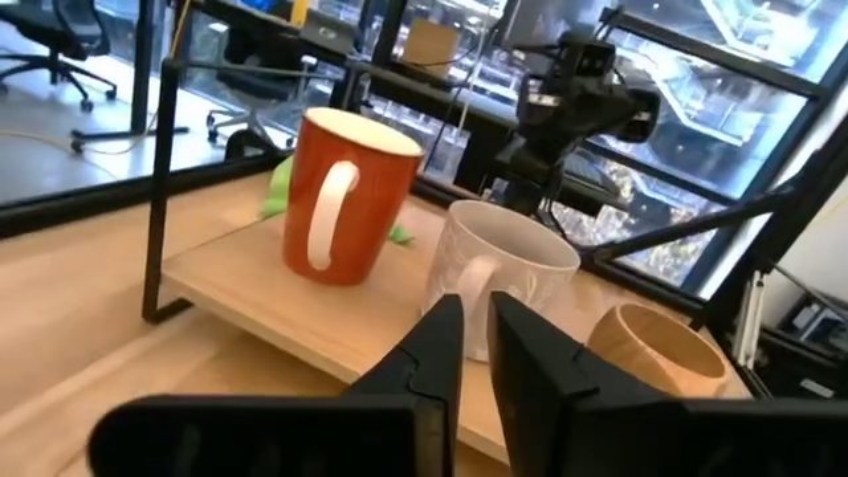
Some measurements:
Input: how far do I still have to push forward to be even with the handle @ (342, 176)
A rough figure will do.
Output: Around 17 cm
Input: For alignment with the wooden cup @ (634, 351), would you move the gripper left or right?
Output: Right
Input: distance left right from fingers to the handle @ (342, 176)? A rough figure will do.
Output: Left: 6 cm
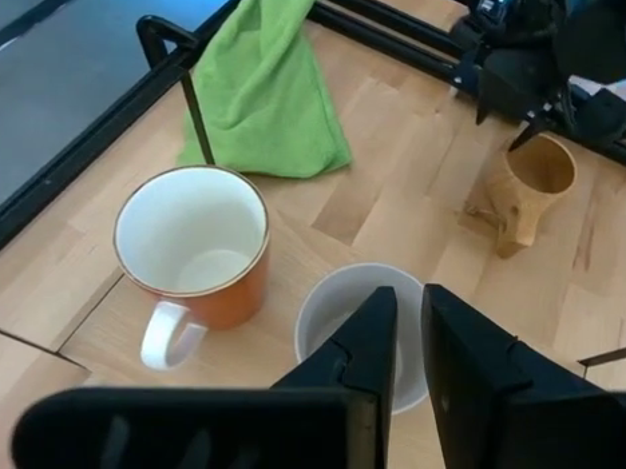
Input: how far do I still have to push forward to be even with the handle @ (165, 354)
A rough figure will do.
Output: Around 12 cm
Input: For alignment with the wooden cup @ (527, 193), would you move the gripper left or right?
Output: Right
Input: distance left right from fingers to the handle @ (165, 354)? A rough figure will do.
Output: Left: 13 cm
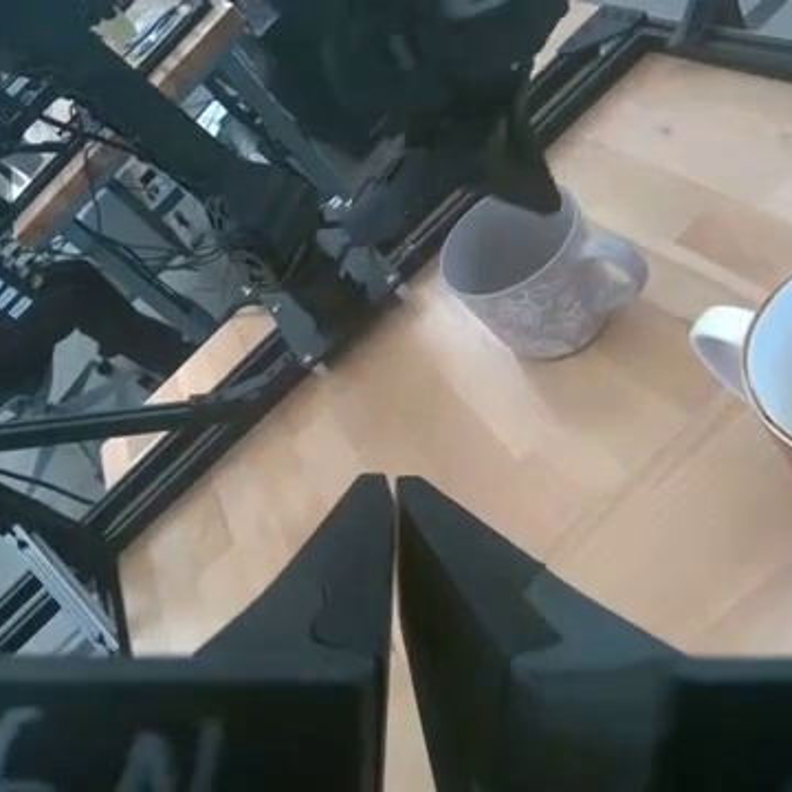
Input: how far do I still have to push forward to be even with the handle @ (610, 249)
A rough figure will do.
Output: Around 36 cm
Input: For alignment with the handle @ (610, 249), would you move the gripper left or right?
Output: Right
